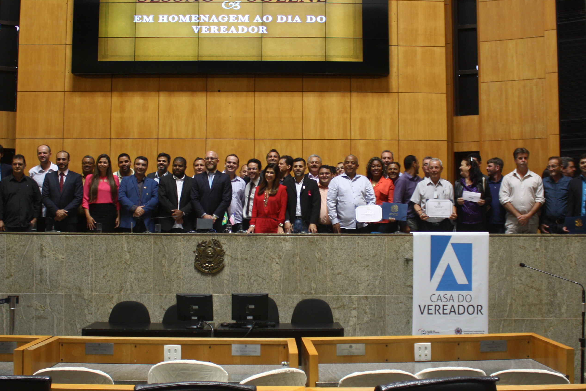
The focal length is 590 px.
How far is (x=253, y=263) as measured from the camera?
689 centimetres

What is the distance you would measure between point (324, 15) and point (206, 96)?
101 inches

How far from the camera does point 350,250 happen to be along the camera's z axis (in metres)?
6.91

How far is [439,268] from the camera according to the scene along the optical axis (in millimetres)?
6379

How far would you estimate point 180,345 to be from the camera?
4278 millimetres

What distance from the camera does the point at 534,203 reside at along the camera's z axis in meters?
7.26

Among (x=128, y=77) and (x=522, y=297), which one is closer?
(x=522, y=297)

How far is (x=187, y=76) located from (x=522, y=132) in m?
6.30

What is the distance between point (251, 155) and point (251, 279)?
4.28m

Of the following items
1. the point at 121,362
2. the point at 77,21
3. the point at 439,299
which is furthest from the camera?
the point at 77,21

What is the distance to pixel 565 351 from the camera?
13.8 ft

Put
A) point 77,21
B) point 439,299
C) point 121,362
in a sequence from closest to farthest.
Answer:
point 121,362 → point 439,299 → point 77,21

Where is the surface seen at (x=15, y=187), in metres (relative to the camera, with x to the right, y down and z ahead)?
(-3.40, -0.09, 7.25)

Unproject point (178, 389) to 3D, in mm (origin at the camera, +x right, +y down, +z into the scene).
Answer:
(-402, 679, 2091)

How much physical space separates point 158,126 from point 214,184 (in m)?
3.87

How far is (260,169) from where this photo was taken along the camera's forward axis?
7690 mm

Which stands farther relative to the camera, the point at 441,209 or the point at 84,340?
the point at 441,209

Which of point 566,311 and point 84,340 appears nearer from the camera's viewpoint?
point 84,340

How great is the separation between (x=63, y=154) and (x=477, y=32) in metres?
8.18

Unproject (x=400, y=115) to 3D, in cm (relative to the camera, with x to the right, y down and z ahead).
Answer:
(196, -145, 1083)

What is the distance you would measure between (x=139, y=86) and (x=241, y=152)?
7.30 feet

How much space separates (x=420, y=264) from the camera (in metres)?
6.36

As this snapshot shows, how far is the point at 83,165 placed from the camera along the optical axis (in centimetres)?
744
